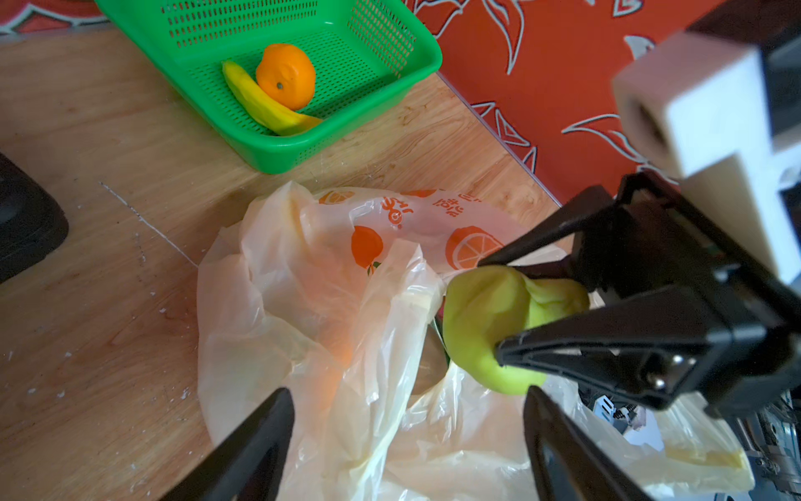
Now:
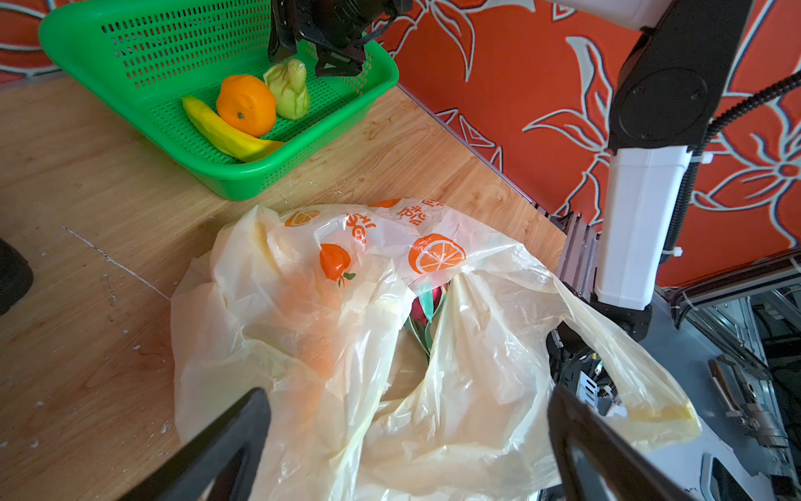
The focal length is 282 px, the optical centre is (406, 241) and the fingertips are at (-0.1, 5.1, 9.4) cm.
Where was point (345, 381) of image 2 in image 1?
[365, 375]
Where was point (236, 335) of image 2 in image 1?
[258, 311]
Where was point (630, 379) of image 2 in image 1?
[674, 416]
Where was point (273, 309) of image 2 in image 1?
[297, 289]
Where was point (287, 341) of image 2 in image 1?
[309, 323]
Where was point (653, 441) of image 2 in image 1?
[695, 485]
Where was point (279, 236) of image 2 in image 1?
[312, 213]
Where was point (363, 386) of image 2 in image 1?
[390, 390]
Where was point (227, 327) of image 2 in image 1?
[250, 301]
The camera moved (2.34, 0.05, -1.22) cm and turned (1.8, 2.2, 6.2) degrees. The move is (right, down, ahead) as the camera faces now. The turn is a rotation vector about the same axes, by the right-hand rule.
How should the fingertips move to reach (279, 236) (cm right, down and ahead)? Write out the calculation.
In image 1: (312, 213)
Lens distortion: small
Without the rotation = (312, 213) rotated by (-1.8, -2.2, -6.2) degrees = (298, 233)
Disparity in x = 298 - 279 = 19 px
Pixels from centre = 298 - 406 = -108 px
Depth = (focal length × move right - pixels from centre × move ahead) / disparity = (282 × 2.34 - (-108) × (-1.22)) / 19 = (659.88 - 131.76) / 19 = 528.12 / 19 = 27.8 cm
Right of the camera ≈ -12.7 cm
Down from the camera ≈ -0.4 cm
Offset = (right, down, depth) - fingertips = (-12.7, -0.4, 27.8) - (-0.1, 5.1, 9.4) = (-12.6, -5.5, 18.4) cm
Between the fingers? no
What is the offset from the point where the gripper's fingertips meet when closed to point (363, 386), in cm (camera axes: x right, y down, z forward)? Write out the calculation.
In image 1: (390, 390)
Lens distortion: small
Without the rotation = (390, 390) rotated by (-1.8, -2.2, -6.2) degrees = (396, 403)
Disparity in x = 396 - 363 = 33 px
Pixels from centre = 396 - 406 = -10 px
Depth = (focal length × move right - pixels from centre × move ahead) / disparity = (282 × 2.34 - (-10) × (-1.22)) / 33 = (659.88 - 12.2) / 33 = 647.68 / 33 = 19.6 cm
Right of the camera ≈ -3.0 cm
Down from the camera ≈ 9.5 cm
Offset = (right, down, depth) - fingertips = (-3.0, 9.5, 19.6) - (-0.1, 5.1, 9.4) = (-2.9, 4.4, 10.2) cm
Between the fingers? no
